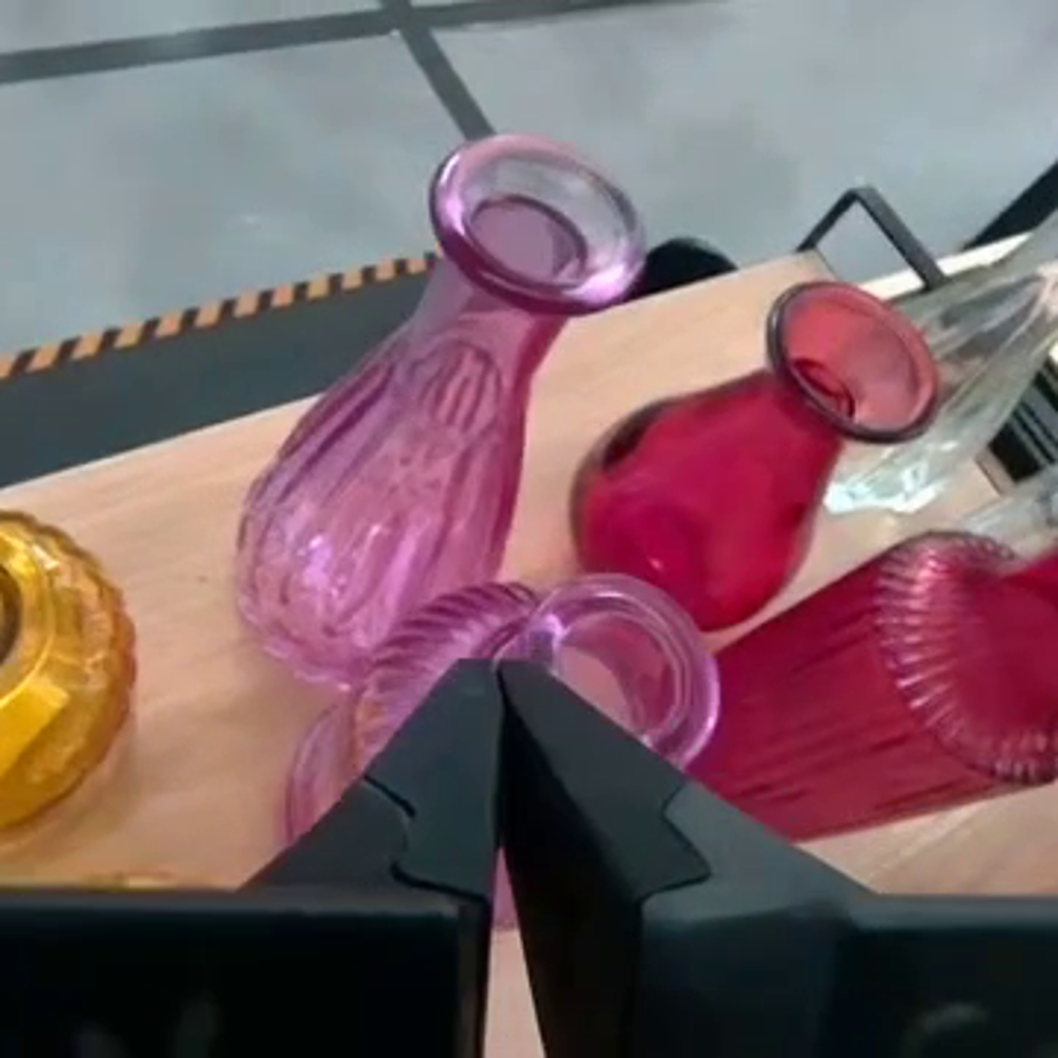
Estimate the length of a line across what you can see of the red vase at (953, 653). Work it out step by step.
True size ~ 5.6 cm
Endpoints: (925, 535), (988, 795)
Size in the image = sqrt((988 - 925)**2 + (795 - 535)**2) = 268 px
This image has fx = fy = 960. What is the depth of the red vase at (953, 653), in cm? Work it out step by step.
Distance = focal length * true size / size in the image = 960 * 5.6 / 268 = 20.1 cm
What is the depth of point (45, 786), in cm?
15.4
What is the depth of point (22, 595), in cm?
15.2
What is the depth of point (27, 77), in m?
1.631
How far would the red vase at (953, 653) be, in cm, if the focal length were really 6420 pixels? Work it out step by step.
Distance = focal length * true size / size in the image = 6420 * 5.6 / 268 = 134.1 cm
